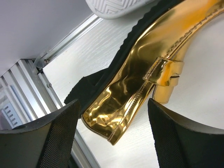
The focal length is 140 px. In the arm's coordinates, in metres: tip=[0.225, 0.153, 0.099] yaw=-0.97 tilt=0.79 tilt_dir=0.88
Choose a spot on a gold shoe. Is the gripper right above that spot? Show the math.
Gold shoe: pixel (140, 80)
Where the gripper would land: (118, 96)
Error right in the image ≈ 0.027 m
Error up in the image ≈ 0.020 m
Image right, in the arm's axes = (cos(yaw), sin(yaw)) = (cos(-0.97), sin(-0.97)) = (0.565, -0.825)
Image up, in the arm's axes = (-sin(yaw), cos(yaw)) = (0.825, 0.565)
Move = error right × image right + error up × image up = 0.027 × (0.565, -0.825) + 0.020 × (0.825, 0.565) = (0.032, -0.011) m
Target = tip + move = (0.225, 0.153) + (0.032, -0.011) = (0.257, 0.142) m
Distance to move = √(0.032² + (-0.011)²) = 0.034 m
Lined up (within 0.02 m)? 0.034 ≥ 0.02, so no
